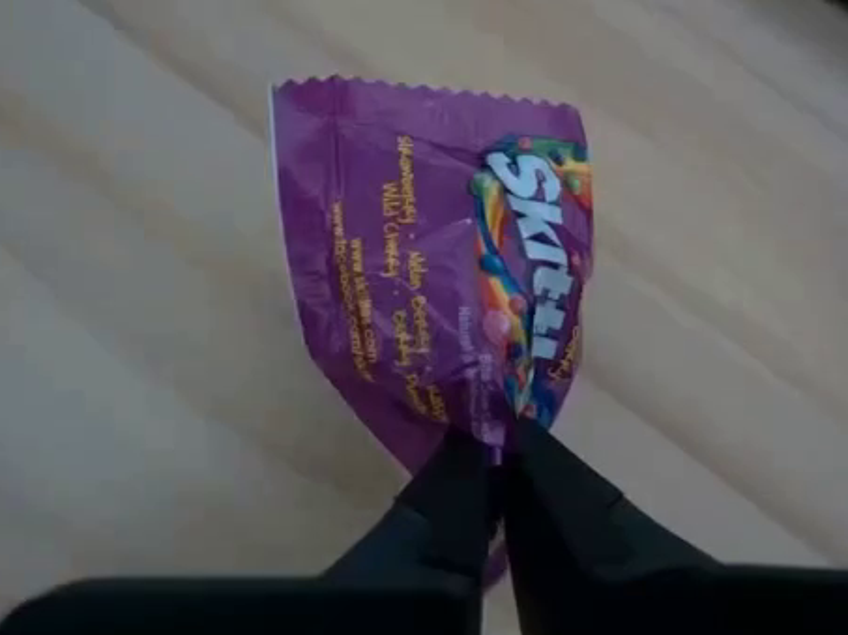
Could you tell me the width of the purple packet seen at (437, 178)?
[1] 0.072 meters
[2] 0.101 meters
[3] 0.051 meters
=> 3
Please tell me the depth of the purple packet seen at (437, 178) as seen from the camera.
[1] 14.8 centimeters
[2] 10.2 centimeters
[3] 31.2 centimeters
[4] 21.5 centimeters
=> 2
